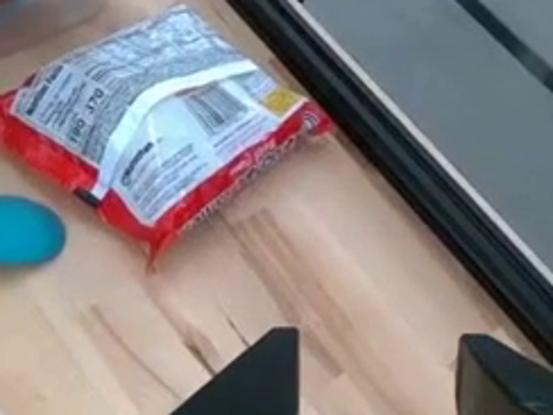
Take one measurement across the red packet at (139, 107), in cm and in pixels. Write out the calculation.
True span ≈ 10.0 cm
Edges: (93, 44), (213, 209)
Span in pixels = sqrt((213 - 93)^2 + (209 - 44)^2) = 204 px
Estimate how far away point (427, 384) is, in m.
0.35
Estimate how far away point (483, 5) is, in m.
2.14
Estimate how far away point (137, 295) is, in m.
0.33
